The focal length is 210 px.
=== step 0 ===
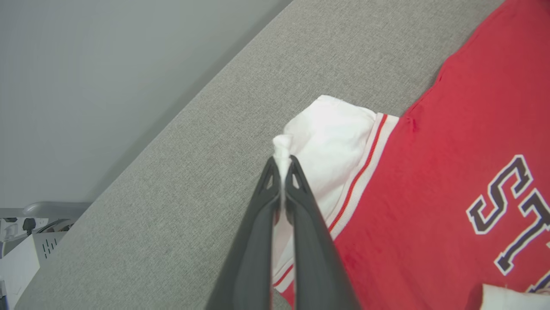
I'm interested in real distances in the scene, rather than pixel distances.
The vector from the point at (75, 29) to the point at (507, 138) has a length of 50 cm.
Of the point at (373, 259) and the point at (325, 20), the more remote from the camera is the point at (325, 20).
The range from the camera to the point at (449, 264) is 15 cm.
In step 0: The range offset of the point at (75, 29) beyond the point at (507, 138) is 10 cm.
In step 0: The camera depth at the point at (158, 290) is 18 cm.
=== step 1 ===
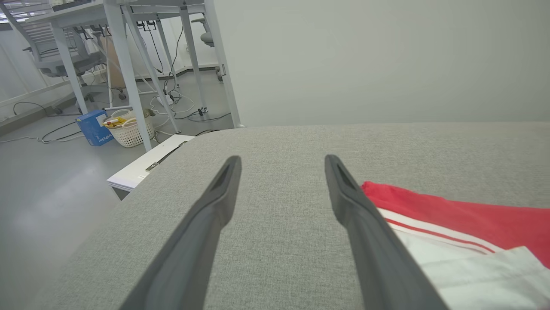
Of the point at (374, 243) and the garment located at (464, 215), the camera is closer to the point at (374, 243).
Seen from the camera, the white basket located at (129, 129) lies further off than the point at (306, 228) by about 102 cm.
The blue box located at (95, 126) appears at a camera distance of 136 cm.
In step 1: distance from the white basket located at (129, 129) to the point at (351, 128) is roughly 133 cm
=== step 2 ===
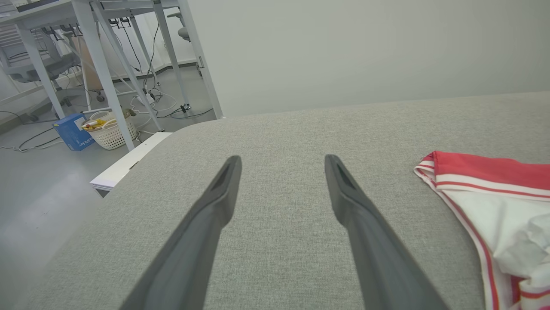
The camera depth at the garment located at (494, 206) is 18 cm.
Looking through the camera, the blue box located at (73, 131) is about 130 cm away.
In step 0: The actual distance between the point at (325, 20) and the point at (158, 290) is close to 33 cm.
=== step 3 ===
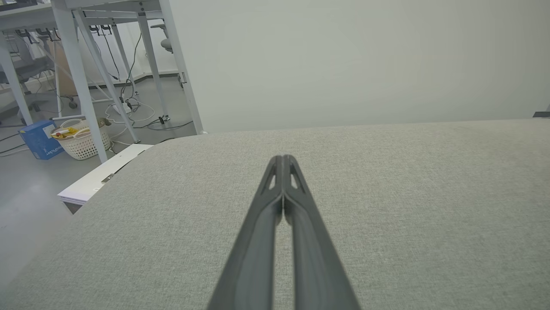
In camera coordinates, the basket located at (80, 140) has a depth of 111 cm.
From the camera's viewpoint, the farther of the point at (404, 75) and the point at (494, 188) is the point at (404, 75).
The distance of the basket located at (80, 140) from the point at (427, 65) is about 161 cm.
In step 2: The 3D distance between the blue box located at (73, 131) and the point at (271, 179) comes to 165 cm.
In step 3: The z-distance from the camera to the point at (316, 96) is 67 cm.
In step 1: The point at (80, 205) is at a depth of 94 cm.
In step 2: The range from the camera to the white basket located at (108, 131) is 119 cm.
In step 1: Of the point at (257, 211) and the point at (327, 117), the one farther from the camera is the point at (327, 117).
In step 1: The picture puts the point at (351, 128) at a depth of 41 cm.
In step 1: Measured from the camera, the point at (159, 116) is 167 cm away.
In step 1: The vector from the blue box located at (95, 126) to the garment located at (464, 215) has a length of 182 cm.
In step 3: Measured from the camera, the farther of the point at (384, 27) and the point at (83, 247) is the point at (384, 27).
